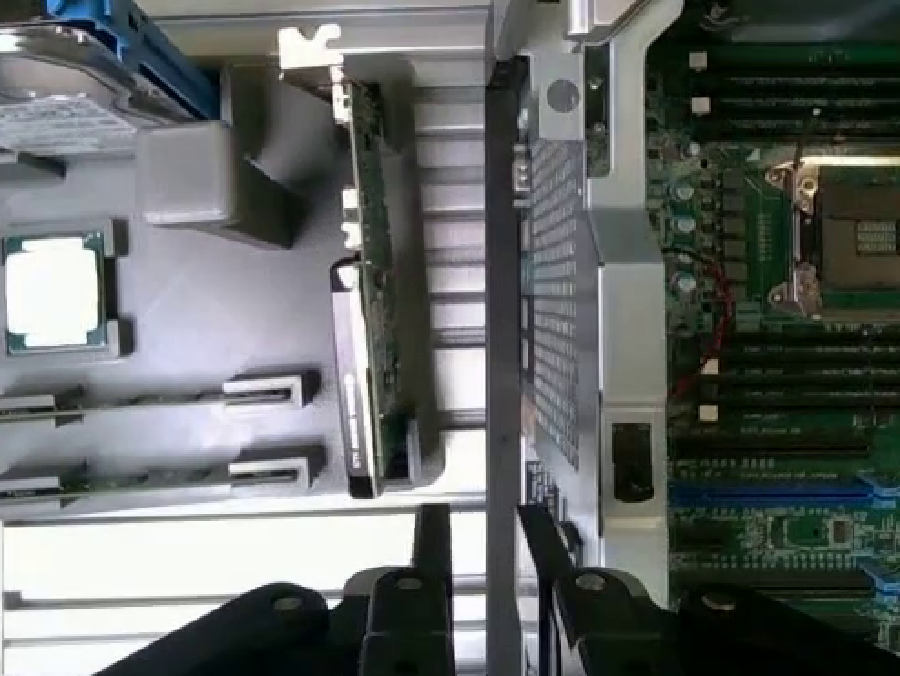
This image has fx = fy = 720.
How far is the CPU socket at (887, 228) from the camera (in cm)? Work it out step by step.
Real size ≈ 7.6 cm
Endpoints: (887, 157), (887, 319)
Size in the image = 319 - 157 = 162 px
Depth = focal length · real size / size in the image = 720 · 7.6 / 162 = 33.8 cm
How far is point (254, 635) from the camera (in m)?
0.09
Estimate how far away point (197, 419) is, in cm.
33.8
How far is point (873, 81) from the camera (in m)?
0.33
